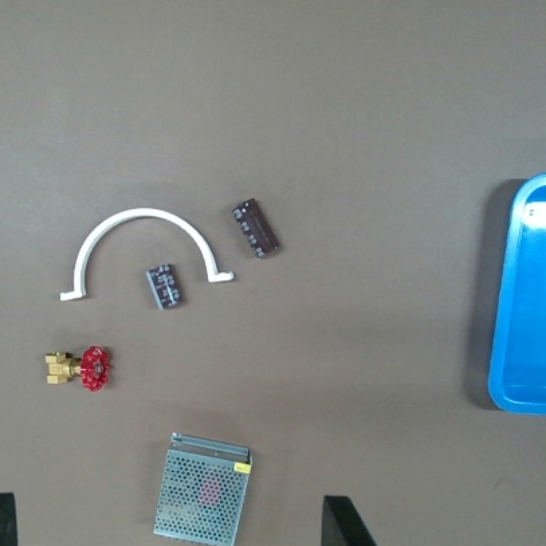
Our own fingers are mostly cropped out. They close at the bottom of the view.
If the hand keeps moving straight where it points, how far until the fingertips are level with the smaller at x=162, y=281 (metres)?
0.431 m
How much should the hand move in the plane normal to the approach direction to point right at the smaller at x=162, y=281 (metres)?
left by 0.034 m, then up by 0.077 m
